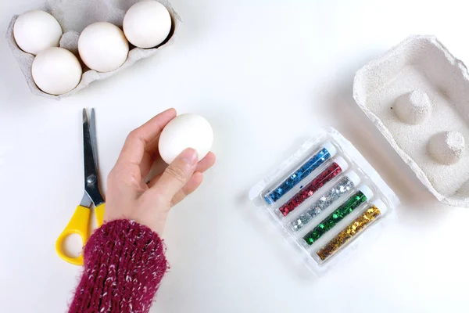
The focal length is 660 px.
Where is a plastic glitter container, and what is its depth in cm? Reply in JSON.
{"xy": [326, 199], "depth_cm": 64.0}
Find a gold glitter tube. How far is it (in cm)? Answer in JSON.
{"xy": [352, 230], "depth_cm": 62.6}
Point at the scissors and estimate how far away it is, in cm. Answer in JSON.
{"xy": [88, 195], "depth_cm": 63.9}
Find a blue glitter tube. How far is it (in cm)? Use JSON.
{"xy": [302, 172], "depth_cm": 64.5}
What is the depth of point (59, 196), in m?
0.656
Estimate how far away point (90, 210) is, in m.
0.639
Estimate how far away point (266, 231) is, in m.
0.639
